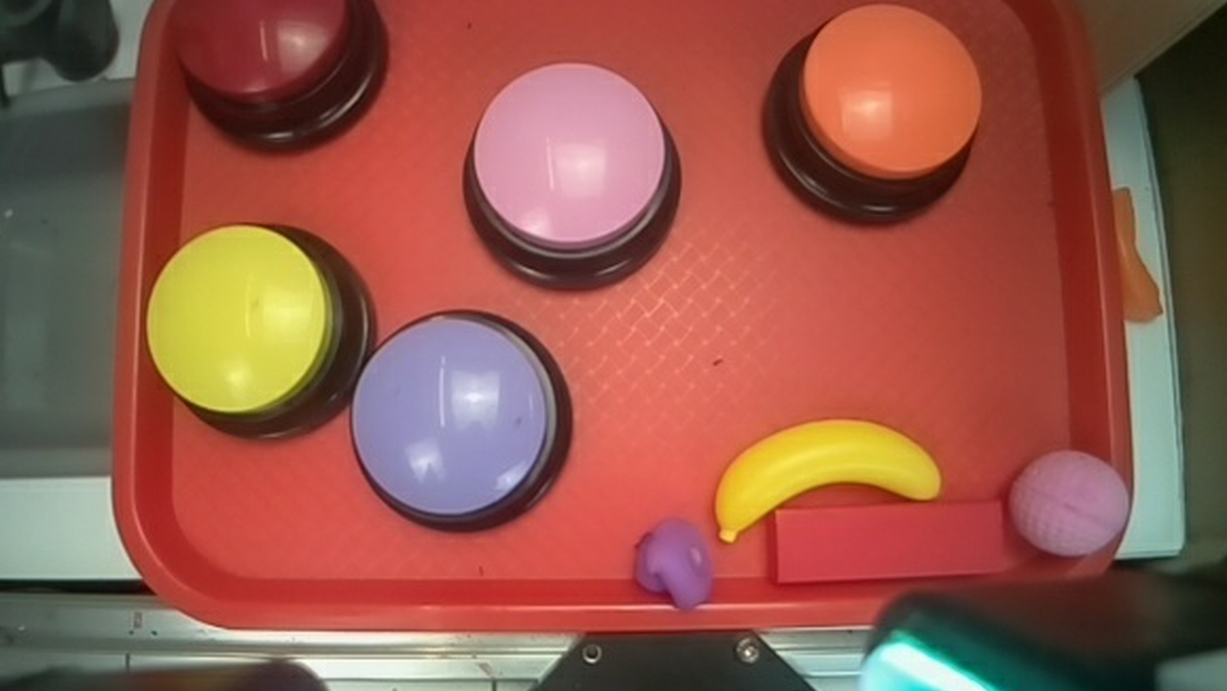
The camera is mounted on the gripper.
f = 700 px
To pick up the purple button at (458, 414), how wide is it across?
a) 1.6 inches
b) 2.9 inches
b
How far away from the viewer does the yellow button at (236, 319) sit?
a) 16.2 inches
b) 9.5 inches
b
